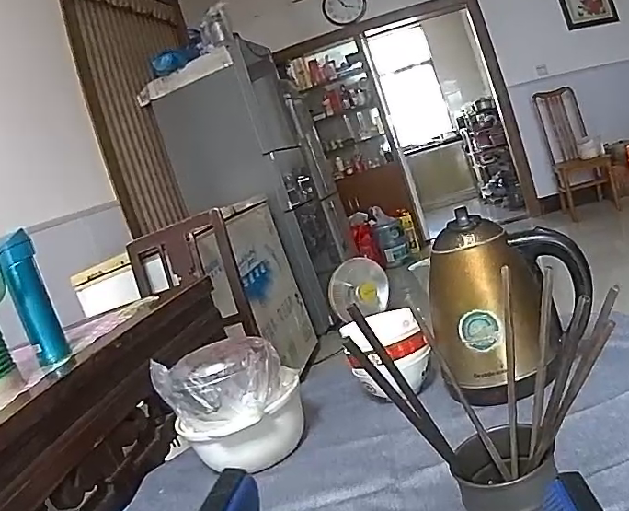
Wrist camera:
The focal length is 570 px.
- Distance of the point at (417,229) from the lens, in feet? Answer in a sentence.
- The camera depth at the point at (417,229) is 15.6 feet.
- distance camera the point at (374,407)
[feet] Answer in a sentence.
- Along the camera's viewing axis, the point at (374,407) is 2.5 feet out.
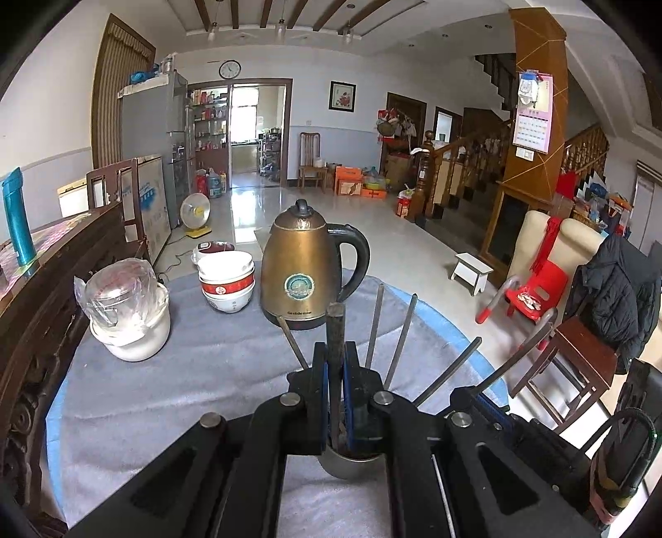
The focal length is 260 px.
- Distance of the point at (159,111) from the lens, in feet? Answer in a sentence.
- The camera depth at the point at (159,111) is 5.6 feet.
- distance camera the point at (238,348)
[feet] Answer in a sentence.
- Along the camera's viewing axis, the point at (238,348) is 1.4 feet out.
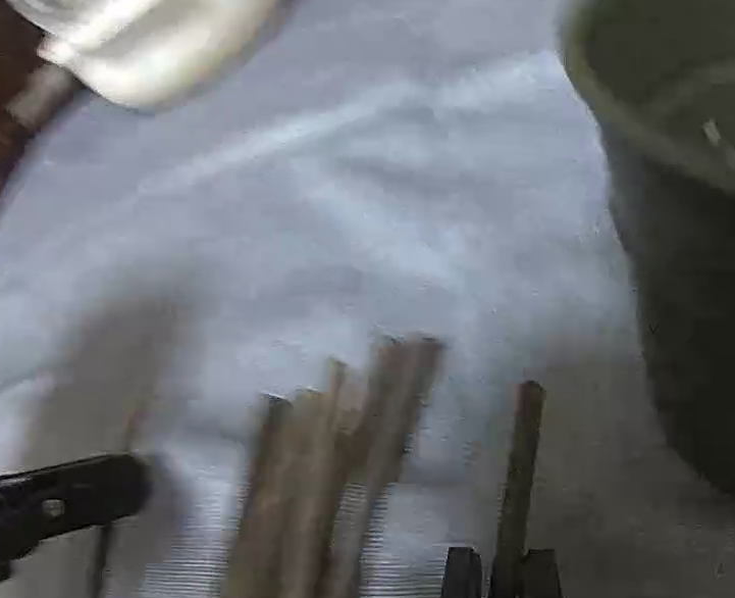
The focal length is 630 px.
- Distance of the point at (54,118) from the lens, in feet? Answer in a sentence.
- The camera depth at the point at (54,118) is 1.8 feet.
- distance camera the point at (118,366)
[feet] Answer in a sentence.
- Along the camera's viewing axis, the point at (118,366) is 0.8 feet out.
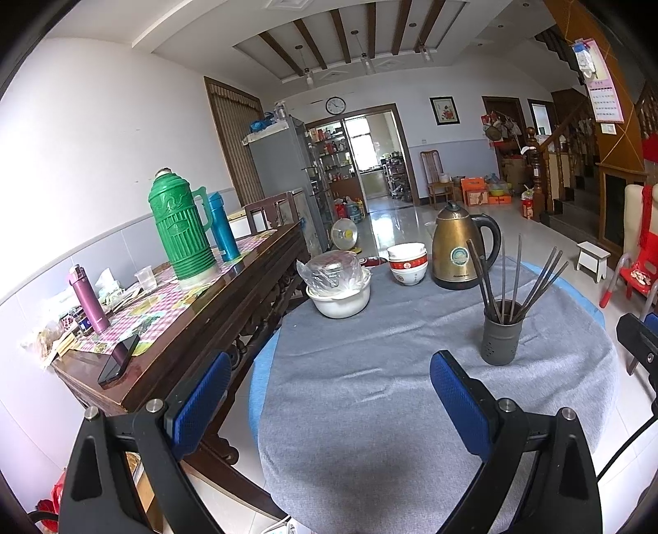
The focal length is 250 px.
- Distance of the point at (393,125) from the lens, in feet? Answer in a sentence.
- The camera depth at the point at (393,125) is 13.3 feet.
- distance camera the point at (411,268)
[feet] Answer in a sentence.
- Along the camera's viewing axis, the point at (411,268) is 2.3 feet out.
